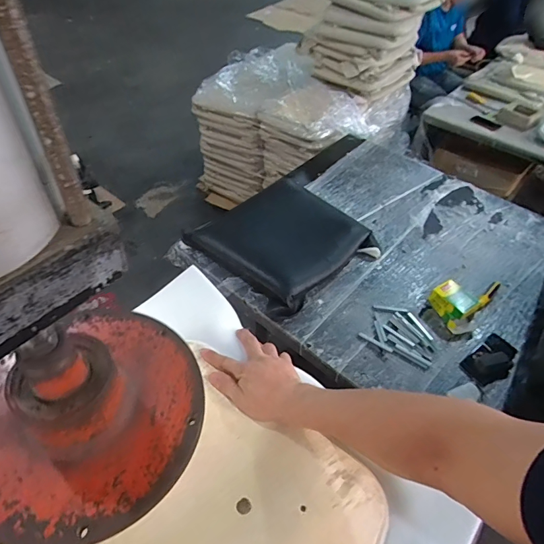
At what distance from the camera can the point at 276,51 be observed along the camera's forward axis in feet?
7.788

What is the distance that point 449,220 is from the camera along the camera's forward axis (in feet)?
4.878

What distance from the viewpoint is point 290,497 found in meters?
0.515

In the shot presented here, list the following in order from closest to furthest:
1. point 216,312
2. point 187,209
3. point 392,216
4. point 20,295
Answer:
point 20,295 → point 216,312 → point 392,216 → point 187,209

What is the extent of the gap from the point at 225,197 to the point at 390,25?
123.7 centimetres

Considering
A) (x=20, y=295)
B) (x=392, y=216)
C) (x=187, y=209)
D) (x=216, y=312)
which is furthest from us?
(x=187, y=209)

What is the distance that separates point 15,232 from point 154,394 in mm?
151

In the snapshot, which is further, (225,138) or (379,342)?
(225,138)

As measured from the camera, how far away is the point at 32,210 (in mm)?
130

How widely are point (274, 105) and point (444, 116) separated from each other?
0.993 metres

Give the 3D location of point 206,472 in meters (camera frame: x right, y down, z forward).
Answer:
(-0.087, 0.265, 0.527)

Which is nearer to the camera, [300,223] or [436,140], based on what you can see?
[300,223]

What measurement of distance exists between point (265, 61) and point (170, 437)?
246.2cm

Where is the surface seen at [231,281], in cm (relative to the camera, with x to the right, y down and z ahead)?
(-12.8, 3.0, 125.9)

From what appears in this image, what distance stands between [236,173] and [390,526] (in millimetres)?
2090

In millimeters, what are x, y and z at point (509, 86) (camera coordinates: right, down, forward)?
(1359, -1065, 2375)

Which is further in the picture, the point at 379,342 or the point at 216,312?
the point at 379,342

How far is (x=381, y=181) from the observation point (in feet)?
5.334

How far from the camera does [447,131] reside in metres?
2.308

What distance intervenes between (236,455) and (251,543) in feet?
0.340

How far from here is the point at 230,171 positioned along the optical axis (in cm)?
237.5

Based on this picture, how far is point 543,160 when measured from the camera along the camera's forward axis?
2119mm

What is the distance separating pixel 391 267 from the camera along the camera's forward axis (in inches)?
52.27
